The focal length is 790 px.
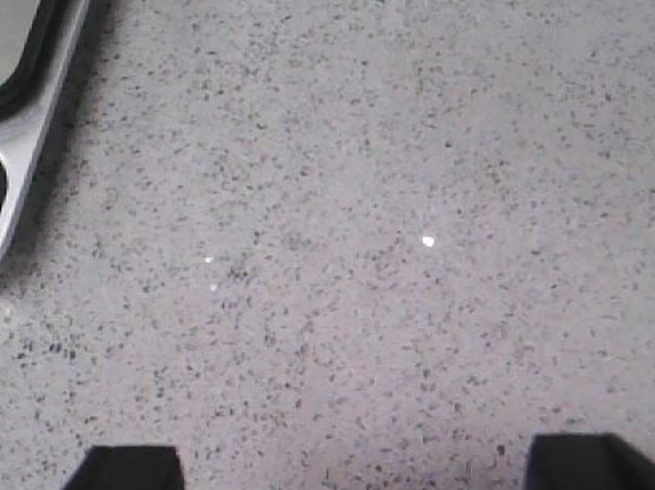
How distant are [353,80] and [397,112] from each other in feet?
0.074

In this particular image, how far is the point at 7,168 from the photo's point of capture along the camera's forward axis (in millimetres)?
262

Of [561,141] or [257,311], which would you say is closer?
[257,311]

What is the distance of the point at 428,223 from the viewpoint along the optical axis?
0.929ft

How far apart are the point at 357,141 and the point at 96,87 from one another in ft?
0.331

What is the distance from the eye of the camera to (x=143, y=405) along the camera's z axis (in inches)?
9.83

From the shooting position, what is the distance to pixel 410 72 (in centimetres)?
31.3

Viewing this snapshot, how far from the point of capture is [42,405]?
24.9 cm

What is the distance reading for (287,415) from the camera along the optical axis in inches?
9.84

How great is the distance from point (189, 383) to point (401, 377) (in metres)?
0.069

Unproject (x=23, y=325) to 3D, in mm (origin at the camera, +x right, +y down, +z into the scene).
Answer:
(-100, 27, 261)

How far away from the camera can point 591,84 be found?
313mm

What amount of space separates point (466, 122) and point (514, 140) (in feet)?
0.063

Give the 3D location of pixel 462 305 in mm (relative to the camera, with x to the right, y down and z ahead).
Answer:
(46, 21, 269)

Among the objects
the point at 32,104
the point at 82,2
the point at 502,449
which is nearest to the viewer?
the point at 502,449

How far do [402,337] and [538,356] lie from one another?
46 millimetres

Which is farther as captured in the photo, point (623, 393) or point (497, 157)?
point (497, 157)

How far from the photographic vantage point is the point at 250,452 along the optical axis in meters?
0.244

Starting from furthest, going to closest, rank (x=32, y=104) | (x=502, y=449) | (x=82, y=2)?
(x=82, y=2) → (x=32, y=104) → (x=502, y=449)

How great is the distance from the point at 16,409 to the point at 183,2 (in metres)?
0.172

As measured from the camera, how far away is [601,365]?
261 mm

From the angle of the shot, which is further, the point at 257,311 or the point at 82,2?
the point at 82,2

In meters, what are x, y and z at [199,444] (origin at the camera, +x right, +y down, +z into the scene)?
(-0.040, 0.062, 0.245)
